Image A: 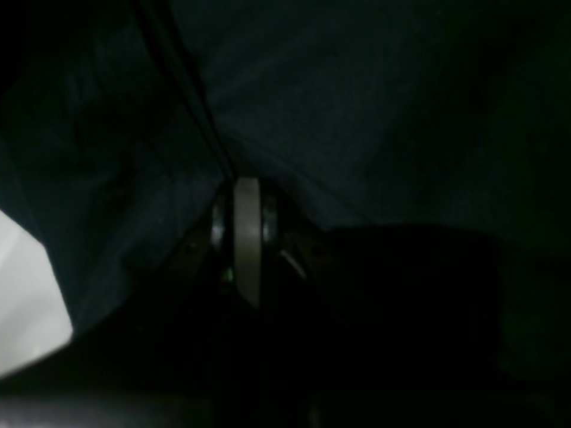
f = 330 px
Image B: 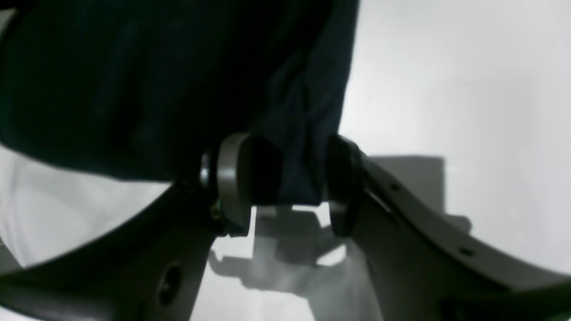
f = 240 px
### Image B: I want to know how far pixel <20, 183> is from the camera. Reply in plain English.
19.2 centimeters from the camera.

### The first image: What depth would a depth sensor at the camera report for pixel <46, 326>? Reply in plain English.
Roughly 14.7 centimeters.

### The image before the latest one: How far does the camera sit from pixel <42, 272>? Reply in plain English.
14.1 centimeters, roughly.

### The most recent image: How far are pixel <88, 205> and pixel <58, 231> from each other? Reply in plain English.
About 4.7 centimeters, straight-line.

